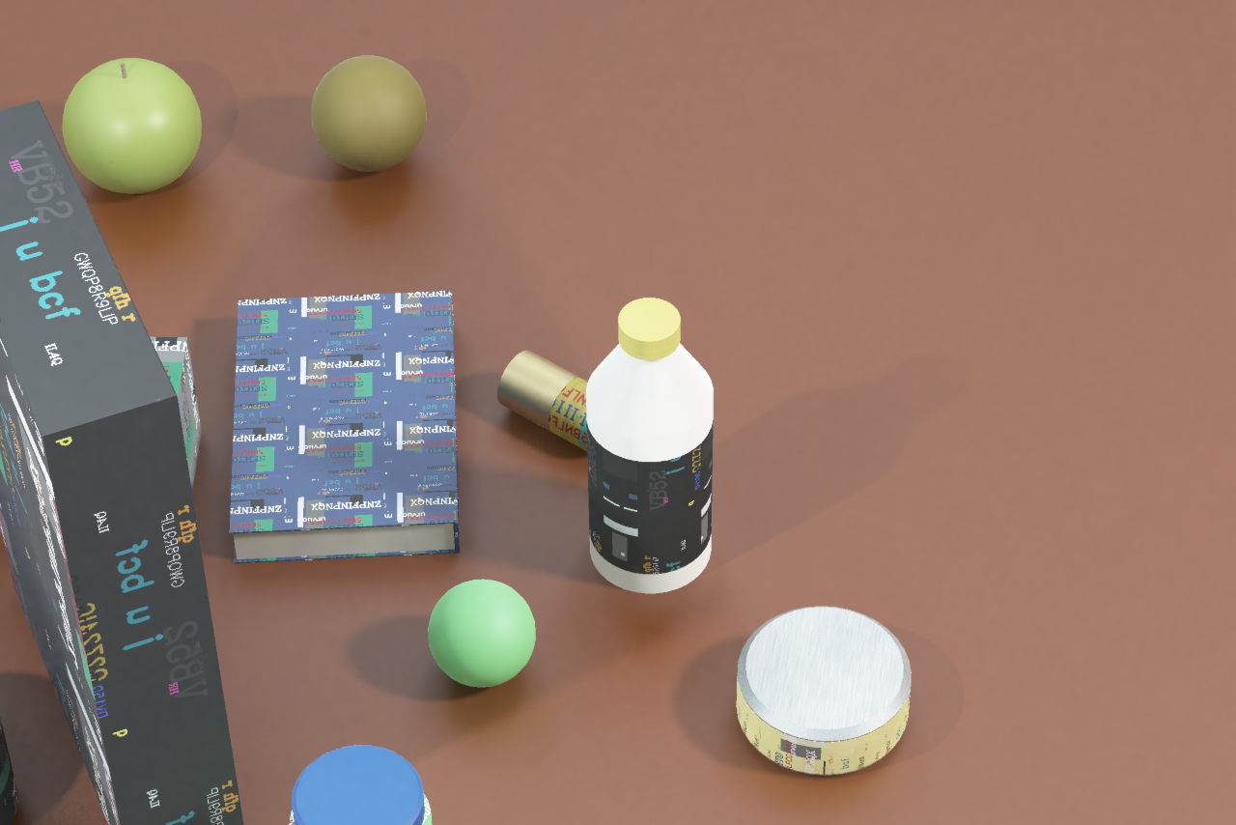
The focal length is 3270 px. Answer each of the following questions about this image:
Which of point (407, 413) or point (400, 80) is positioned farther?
point (400, 80)

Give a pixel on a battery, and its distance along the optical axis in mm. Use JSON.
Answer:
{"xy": [546, 396], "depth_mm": 1735}

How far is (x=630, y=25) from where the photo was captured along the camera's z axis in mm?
1992

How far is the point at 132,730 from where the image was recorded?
1479 millimetres

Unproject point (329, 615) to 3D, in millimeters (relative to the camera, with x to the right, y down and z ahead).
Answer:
(-147, 104, 1670)

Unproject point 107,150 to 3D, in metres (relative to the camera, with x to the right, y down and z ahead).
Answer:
(-0.287, -0.148, 1.843)

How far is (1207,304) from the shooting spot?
1.819 metres

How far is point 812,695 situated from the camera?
1586 mm

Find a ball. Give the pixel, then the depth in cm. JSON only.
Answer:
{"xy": [368, 113], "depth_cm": 185.5}

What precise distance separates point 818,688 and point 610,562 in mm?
143

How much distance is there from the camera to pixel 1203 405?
1766 millimetres

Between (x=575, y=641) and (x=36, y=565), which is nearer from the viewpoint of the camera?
(x=36, y=565)

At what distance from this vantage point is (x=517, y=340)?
1.806m

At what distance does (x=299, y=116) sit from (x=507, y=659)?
46.5 centimetres

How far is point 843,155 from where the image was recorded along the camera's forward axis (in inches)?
75.14

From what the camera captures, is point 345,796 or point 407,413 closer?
point 345,796

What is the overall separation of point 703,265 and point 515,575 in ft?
0.825

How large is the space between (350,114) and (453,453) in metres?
0.246

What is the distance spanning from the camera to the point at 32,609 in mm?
1619
